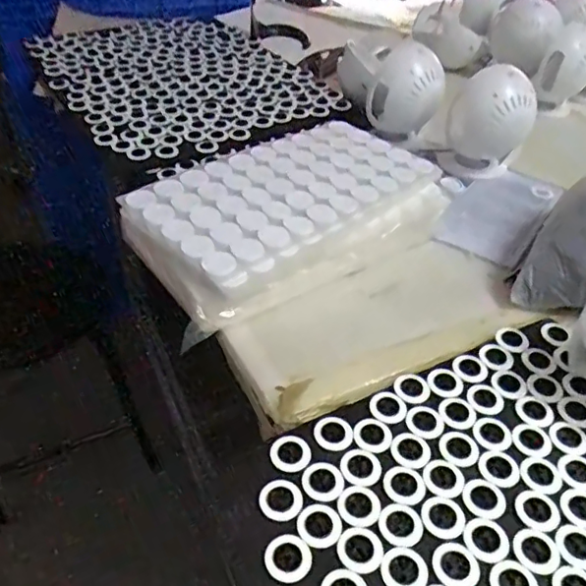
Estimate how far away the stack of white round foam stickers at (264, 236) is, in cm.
58.7
